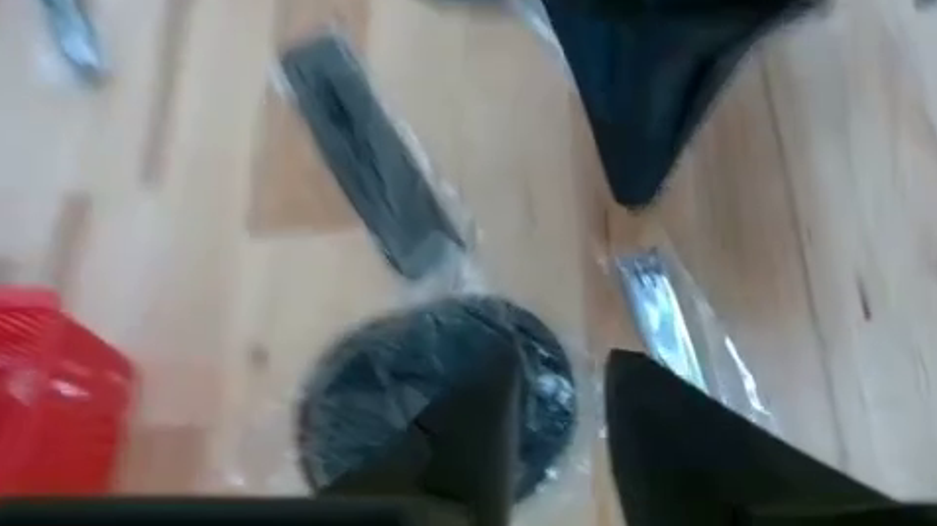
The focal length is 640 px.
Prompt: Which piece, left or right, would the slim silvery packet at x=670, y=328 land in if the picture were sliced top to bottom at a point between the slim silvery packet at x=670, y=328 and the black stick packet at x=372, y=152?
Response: right

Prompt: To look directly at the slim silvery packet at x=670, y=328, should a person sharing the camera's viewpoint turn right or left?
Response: right

